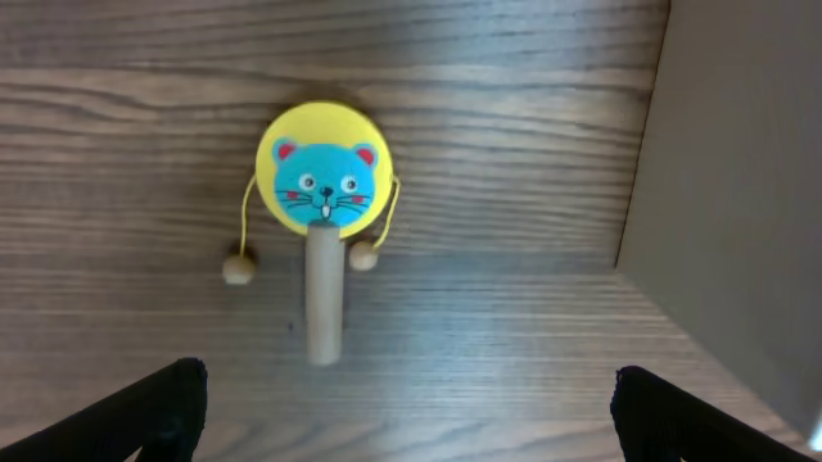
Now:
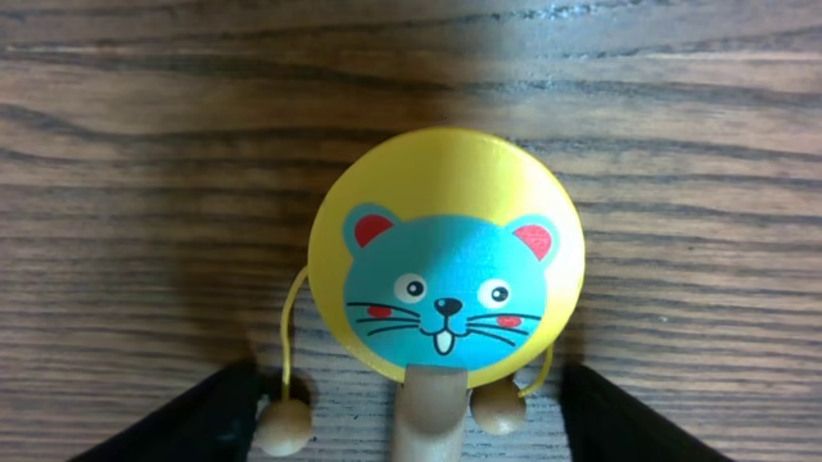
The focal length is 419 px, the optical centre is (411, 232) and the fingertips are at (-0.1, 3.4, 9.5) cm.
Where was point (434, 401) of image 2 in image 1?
[323, 242]
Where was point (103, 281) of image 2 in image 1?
[146, 188]
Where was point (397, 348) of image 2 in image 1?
[302, 216]
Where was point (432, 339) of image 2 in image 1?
[319, 210]
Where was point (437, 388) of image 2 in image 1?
[324, 236]
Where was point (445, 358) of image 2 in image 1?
[327, 221]
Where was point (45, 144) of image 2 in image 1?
[120, 112]
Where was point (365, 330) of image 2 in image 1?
[285, 205]
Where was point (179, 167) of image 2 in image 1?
[189, 123]
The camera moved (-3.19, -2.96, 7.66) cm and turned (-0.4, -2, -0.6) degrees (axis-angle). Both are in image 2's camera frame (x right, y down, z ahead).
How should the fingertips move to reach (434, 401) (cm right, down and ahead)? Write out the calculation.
Match in image 1: (323, 242)
Lens distortion: small
Corrected for the turn = (323, 242) rotated by (0.4, 2, 0.6) degrees = (338, 238)
Parallax in y = 238 − 401 = -163 px
Pixels from centre = 238 − 232 = 6 px
Depth = (focal length × move down − pixels from centre × move ahead) / parallax = (419 × (-2.96) − 6 × 7.66) / (-163) = (-1240.24 − 45.96) / (-163) = -1286.2 / (-163) = 7.9 cm
Right of the camera = (x − centre x) × depth / focal length = (434 − 411) × 7.9 / 419 = 0.4 cm
Down from the camera = (y − centre y) × depth / focal length = (401 − 232) × 7.9 / 419 = 3.2 cm
From the fingertips = (right, down, depth) − fingertips = (0.4, 3.2, 7.9) − (-0.1, 3.4, 9.5) = (0.5, -0.2, -1.6) cm
If I closed now, would that point be between the fingertips? yes
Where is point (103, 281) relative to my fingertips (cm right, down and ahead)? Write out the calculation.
Match in image 1: (146, 188)
Lens distortion: small
Corrected for the turn = (146, 188) rotated by (0.4, 2, 0.6) degrees = (166, 183)
Parallax in y = 183 − 281 = -98 px
Pixels from centre = 183 − 232 = -49 px
Depth = (focal length × move down − pixels from centre × move ahead) / parallax = (419 × (-2.96) − (-49) × 7.66) / (-98) = (-1240.24 − (-375.34)) / (-98) = -864.9 / (-98) = 8.8 cm
Right of the camera = (x − centre x) × depth / focal length = (103 − 411) × 8.8 / 419 = -6.5 cm
Down from the camera = (y − centre y) × depth / focal length = (281 − 232) × 8.8 / 419 = 1.0 cm
From the fingertips = (right, down, depth) − fingertips = (-6.5, 1.0, 8.8) − (-0.1, 3.4, 9.5) = (-6.4, -2.4, -0.7) cm
If I closed now, would that point be between the fingertips? no
